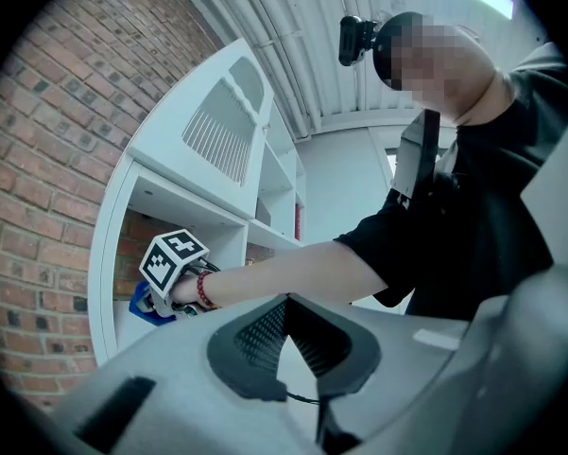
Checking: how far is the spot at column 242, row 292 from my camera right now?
189 mm
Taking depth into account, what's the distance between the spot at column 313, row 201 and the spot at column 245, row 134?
1144 mm
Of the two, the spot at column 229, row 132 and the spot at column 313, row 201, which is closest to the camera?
the spot at column 229, row 132
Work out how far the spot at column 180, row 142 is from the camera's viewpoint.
177 mm
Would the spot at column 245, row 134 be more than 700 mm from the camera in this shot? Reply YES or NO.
NO
